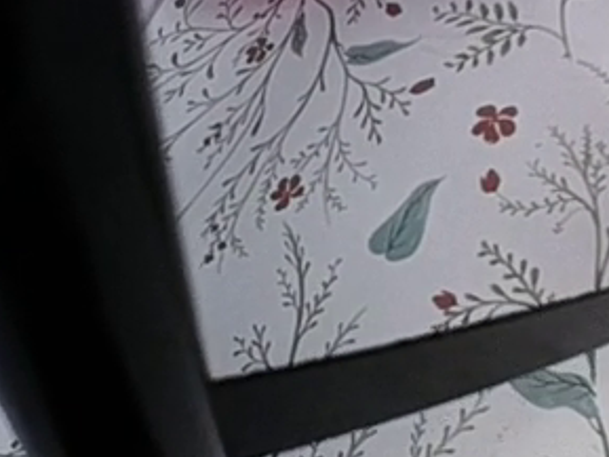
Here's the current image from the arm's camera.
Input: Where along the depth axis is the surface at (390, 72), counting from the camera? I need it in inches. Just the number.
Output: 10.7
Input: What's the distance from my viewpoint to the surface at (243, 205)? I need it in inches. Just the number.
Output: 10.9
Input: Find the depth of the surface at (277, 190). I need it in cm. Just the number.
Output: 27.1
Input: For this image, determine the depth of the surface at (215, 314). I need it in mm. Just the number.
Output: 254
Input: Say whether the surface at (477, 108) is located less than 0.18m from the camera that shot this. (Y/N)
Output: N
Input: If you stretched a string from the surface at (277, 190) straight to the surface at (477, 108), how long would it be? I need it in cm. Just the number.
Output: 8.1
